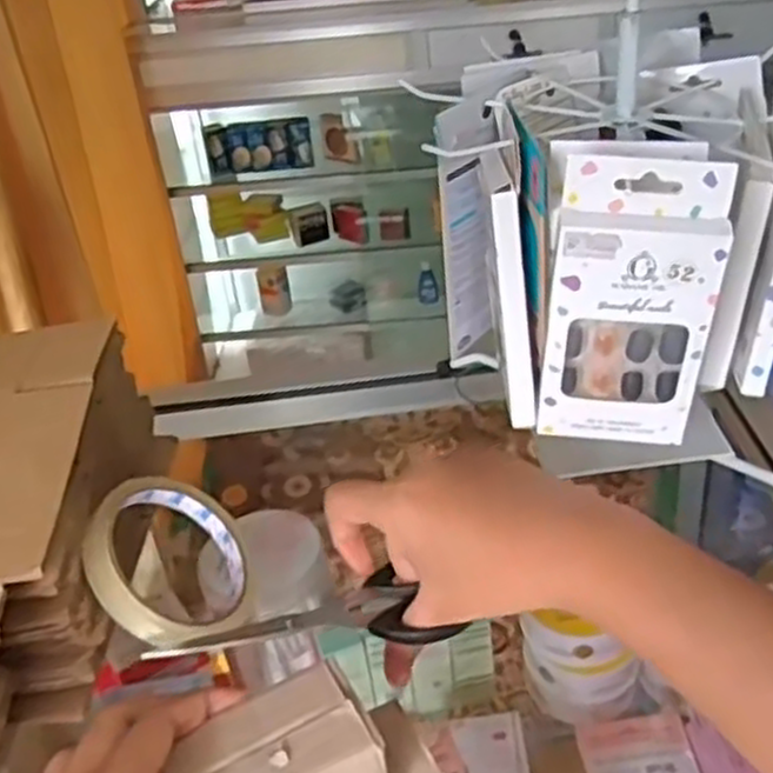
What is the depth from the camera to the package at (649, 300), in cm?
38.9
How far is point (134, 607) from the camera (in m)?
0.452
